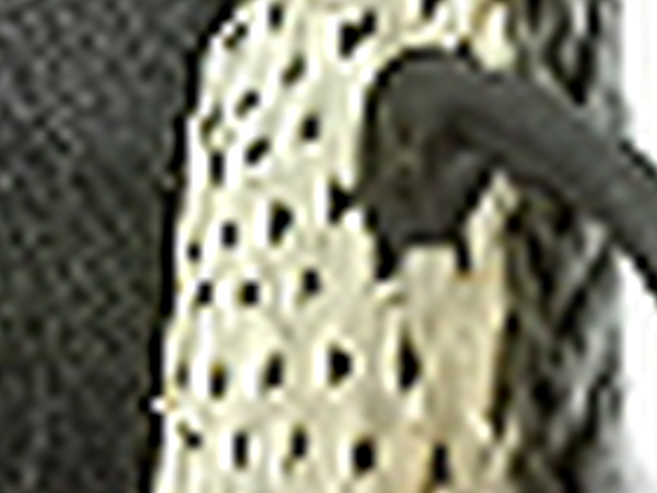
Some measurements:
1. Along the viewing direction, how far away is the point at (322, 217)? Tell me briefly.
Relative to the camera, the point at (322, 217) sits at a depth of 0.193 metres.
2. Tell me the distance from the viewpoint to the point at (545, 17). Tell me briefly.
In camera coordinates, the point at (545, 17) has a depth of 0.139 metres.
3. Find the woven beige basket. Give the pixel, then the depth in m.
(369, 393), 0.167 metres
